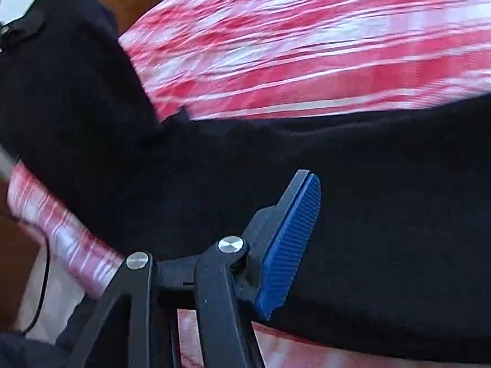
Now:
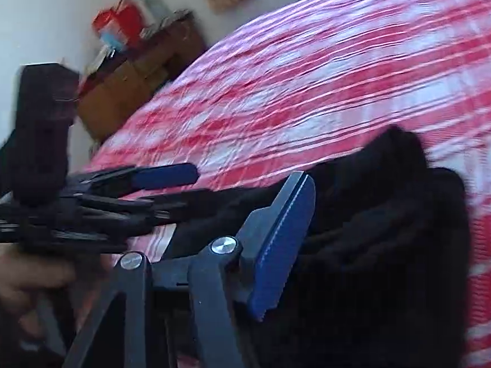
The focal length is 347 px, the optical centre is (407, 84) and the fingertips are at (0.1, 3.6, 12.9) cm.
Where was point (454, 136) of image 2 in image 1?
out of view
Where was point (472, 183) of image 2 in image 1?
out of view
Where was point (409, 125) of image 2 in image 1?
[472, 39]
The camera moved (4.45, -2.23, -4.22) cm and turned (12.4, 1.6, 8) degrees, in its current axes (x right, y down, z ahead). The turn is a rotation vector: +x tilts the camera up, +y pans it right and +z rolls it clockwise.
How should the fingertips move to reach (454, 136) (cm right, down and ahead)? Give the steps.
Match in image 1: out of view, so can't triangulate
Depth by eye ≈ 28.5 cm
Right of the camera = (x - centre x) × depth / focal length = (454 - 407) × 28.5 / 347 = 3.9 cm
Down from the camera = (y - centre y) × depth / focal length = (136 - 84) × 28.5 / 347 = 4.3 cm
Offset = (right, down, depth) - fingertips = (3.9, 4.3, 28.5) - (0.1, 3.6, 12.9) = (3.8, 0.7, 15.6) cm
Between the fingers? no
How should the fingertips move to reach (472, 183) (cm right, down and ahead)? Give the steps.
Match in image 1: out of view, so can't triangulate
Depth by eye ≈ 22.4 cm
Right of the camera ≈ 4.3 cm
Down from the camera ≈ 6.7 cm
Offset = (right, down, depth) - fingertips = (4.3, 6.7, 22.4) - (0.1, 3.6, 12.9) = (4.2, 3.1, 9.5) cm
Between the fingers? no
